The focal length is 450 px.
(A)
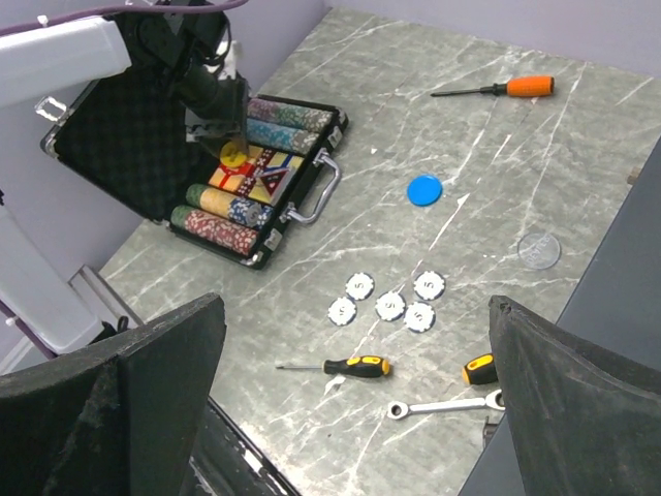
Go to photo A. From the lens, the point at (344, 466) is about 51.5 cm away.
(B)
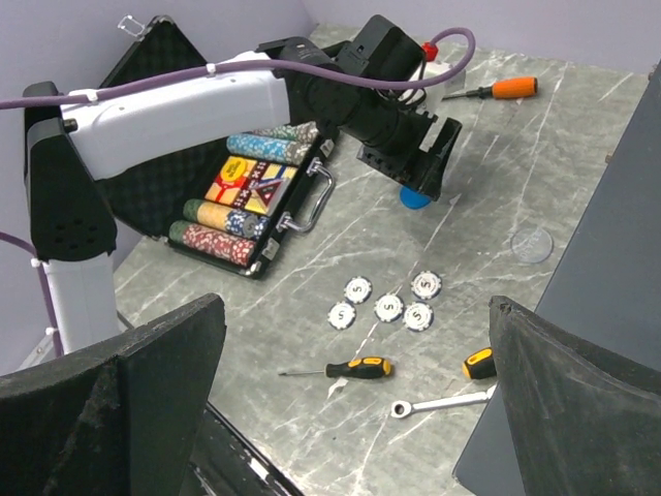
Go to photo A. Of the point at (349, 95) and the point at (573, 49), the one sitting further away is the point at (349, 95).
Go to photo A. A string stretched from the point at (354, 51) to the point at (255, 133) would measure 25.5 cm.
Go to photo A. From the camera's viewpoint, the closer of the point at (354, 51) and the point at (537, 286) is the point at (537, 286).
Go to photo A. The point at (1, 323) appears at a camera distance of 81.1 cm.
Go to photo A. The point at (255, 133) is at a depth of 78.0 cm.
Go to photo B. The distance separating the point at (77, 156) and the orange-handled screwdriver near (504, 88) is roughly 56.5 cm.
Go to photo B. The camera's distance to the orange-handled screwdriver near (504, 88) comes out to 65.1 cm.
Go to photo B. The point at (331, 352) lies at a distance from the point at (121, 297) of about 43.2 cm.
